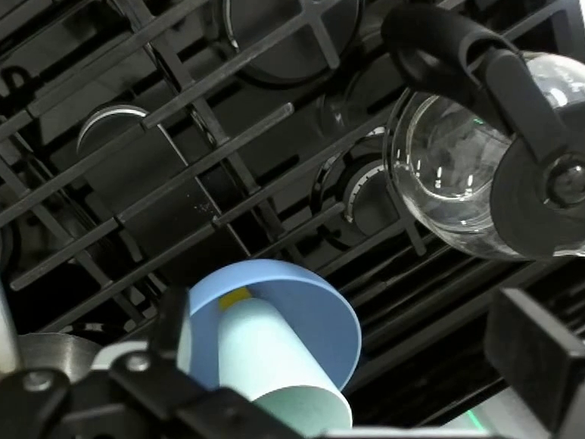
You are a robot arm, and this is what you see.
**Question:** The black lid @ (574, 179) and the spot at (259, 250): distance?
A: 258.1 centimeters
B: 117.4 centimeters
C: 24.3 centimeters
D: 53.4 centimeters
**Answer:** C: 24.3 centimeters

**Question:** Which is farther out, the black lid @ (574, 179) or the spot at (393, 99)?
A: the black lid @ (574, 179)
B: the spot at (393, 99)
**Answer:** B: the spot at (393, 99)

**Question:** How far back from the lens is the spot at (276, 7)?
A: 90.1 centimeters
B: 43.4 centimeters
**Answer:** B: 43.4 centimeters

**Question:** Range to the spot at (259, 250)?
A: 49.0 centimeters
B: 26.2 centimeters
**Answer:** A: 49.0 centimeters

